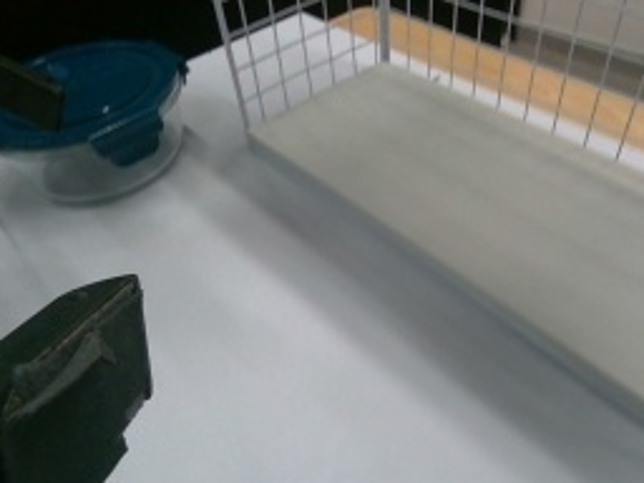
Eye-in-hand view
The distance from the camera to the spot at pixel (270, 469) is 257 mm.
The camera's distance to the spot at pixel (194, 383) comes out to 297 mm.
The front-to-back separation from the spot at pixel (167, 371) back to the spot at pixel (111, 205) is 112 mm.
